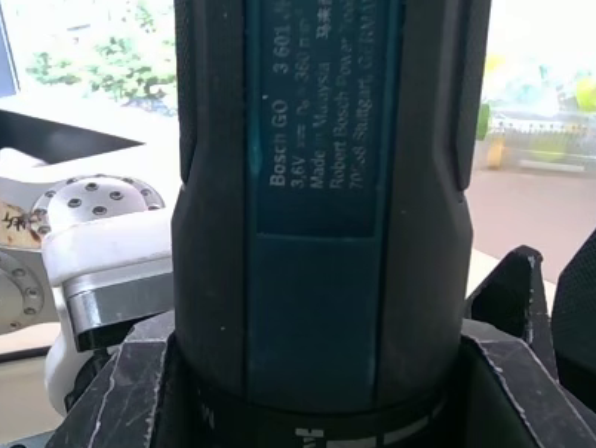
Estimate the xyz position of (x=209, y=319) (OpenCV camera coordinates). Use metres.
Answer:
(-0.010, 0.011, 0.067)

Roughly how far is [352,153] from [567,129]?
55.6 centimetres

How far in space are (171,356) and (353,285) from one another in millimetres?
27

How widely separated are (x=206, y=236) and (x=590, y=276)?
0.460 feet

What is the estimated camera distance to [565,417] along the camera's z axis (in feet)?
0.20

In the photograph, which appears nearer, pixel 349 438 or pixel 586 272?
pixel 349 438

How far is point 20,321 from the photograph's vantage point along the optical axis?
0.796 feet

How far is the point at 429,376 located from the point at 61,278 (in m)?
0.11

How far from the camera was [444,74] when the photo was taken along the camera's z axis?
62mm

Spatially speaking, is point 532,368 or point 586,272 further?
point 586,272

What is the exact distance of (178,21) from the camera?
2.55 inches

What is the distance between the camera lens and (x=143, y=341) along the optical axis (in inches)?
2.99

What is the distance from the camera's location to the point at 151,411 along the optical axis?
0.06 metres

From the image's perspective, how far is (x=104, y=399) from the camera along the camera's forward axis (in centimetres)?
6.5

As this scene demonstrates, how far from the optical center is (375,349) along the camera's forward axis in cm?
6.5

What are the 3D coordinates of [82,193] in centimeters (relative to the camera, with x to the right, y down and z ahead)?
(-9.1, -1.3, 24.2)

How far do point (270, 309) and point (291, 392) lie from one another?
0.01 meters

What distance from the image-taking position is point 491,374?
7.0 centimetres

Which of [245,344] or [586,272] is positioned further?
[586,272]

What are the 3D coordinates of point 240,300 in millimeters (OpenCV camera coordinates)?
(-6, 9, 65)
